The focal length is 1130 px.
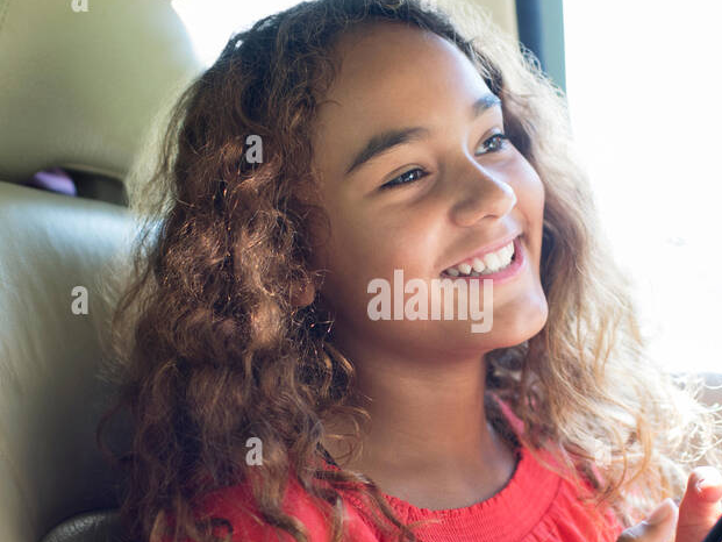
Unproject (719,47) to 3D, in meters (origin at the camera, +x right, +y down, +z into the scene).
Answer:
(0.54, -0.34, 1.72)

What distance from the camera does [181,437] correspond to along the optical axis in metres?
1.03

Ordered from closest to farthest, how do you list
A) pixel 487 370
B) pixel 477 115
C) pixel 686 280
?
pixel 477 115 → pixel 487 370 → pixel 686 280

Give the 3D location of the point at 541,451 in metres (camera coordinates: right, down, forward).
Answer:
(0.20, 0.20, 1.23)

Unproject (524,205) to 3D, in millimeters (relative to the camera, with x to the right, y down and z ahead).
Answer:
(165, -66, 1138)

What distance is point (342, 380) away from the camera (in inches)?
45.0

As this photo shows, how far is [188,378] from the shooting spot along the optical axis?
1.06 m

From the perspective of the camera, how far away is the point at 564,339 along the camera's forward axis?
131cm

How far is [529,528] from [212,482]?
0.32 metres

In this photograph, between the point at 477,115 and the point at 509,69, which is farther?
the point at 509,69

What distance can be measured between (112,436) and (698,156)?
104 cm

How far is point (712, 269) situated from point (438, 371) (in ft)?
2.36

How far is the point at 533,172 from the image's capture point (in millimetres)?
1173

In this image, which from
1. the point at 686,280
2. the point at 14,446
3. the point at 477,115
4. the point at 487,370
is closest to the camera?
the point at 14,446

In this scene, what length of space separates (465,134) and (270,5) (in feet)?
1.09

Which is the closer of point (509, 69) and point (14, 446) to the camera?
point (14, 446)

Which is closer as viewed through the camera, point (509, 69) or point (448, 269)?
point (448, 269)

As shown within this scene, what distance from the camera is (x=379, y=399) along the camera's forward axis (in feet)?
3.71

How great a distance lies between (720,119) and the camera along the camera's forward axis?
1.72m

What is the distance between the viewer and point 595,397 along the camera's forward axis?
1.31 meters

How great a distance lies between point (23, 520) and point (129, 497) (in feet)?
0.33

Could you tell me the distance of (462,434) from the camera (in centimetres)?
115

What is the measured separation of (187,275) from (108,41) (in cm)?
31
